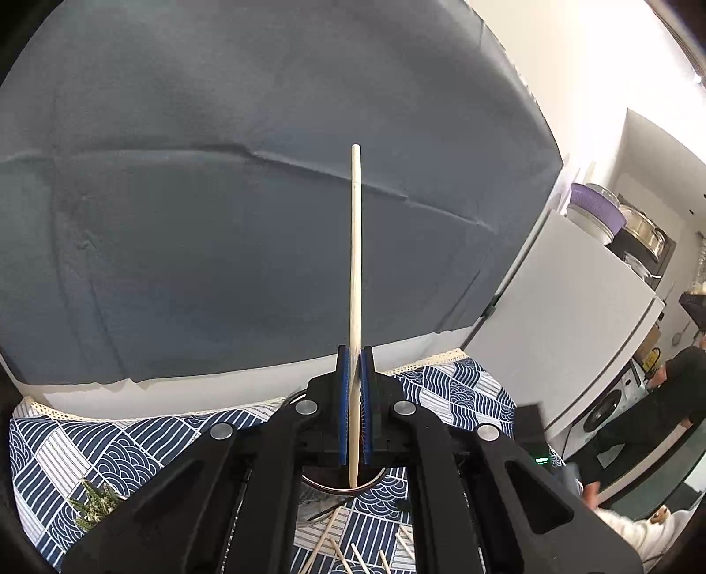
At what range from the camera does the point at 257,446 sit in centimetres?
6.6

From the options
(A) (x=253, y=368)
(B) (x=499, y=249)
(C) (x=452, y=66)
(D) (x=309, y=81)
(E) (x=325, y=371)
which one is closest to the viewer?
(D) (x=309, y=81)

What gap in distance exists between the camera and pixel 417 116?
0.260 metres

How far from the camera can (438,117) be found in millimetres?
274

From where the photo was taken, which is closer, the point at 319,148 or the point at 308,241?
the point at 319,148

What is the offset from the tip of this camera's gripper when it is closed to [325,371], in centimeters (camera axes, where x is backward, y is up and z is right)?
(-35.3, -11.9, -4.6)

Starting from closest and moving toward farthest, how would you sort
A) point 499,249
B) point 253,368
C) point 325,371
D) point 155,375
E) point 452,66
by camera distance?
point 452,66, point 155,375, point 253,368, point 325,371, point 499,249

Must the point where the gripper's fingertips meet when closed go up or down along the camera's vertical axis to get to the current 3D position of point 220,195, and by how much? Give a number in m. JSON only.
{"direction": "up", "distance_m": 0.116}

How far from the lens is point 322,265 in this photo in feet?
1.084

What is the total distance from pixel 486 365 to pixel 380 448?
96.2cm

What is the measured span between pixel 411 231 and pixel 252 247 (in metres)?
0.223

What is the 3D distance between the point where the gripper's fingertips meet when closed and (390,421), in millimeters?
56

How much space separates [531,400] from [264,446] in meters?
0.973

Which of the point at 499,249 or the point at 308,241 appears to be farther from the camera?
the point at 499,249

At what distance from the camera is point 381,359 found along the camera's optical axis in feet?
1.877

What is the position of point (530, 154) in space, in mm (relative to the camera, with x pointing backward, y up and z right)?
(-428, 279, 378)

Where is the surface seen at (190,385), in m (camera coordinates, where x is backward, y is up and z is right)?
(-0.331, -0.143, -0.235)

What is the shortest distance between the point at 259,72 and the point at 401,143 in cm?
17.6

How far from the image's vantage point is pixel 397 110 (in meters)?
0.243

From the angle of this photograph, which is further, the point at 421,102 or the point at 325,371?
the point at 325,371

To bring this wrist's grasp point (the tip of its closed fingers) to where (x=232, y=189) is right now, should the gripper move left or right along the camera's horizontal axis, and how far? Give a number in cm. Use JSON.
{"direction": "left", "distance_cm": 10.5}

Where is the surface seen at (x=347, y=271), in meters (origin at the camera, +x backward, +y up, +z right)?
(-0.361, 0.022, -0.004)

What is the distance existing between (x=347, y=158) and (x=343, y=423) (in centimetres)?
24.8

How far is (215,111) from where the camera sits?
0.162 m

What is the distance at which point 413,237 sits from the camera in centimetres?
38.9

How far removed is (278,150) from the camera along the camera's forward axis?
214 millimetres

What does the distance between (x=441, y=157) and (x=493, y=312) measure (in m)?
0.705
